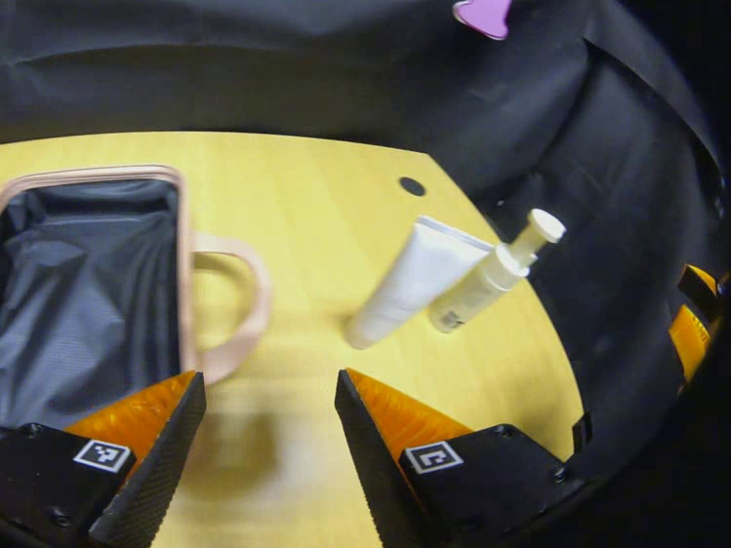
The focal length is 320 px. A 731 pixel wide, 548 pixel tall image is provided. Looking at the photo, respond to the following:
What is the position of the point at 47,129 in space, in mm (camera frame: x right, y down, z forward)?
(-486, -263, 243)

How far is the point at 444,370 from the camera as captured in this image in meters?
0.34

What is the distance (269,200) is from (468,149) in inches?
21.08

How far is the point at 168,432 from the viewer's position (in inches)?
2.99

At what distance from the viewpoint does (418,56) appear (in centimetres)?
41.8

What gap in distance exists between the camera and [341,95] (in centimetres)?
45.2

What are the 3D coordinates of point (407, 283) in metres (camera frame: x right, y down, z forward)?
(0.030, 0.008, 0.218)

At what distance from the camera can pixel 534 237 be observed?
0.831 ft

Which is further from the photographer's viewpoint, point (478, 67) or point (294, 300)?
point (478, 67)

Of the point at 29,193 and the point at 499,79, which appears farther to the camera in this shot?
the point at 499,79

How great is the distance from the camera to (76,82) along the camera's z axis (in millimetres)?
214

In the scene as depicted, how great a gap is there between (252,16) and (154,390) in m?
0.49

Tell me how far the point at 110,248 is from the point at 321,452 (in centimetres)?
29.7

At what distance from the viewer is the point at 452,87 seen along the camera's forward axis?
50.4 centimetres

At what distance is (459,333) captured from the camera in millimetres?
383

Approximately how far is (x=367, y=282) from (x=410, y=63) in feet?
1.42

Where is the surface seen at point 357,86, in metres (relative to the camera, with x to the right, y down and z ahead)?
(0.009, -0.355, 0.442)

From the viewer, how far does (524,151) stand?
755 mm

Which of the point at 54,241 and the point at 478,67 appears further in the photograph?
the point at 478,67

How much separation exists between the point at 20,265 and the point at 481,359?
21.33 inches

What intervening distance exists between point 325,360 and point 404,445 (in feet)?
0.68
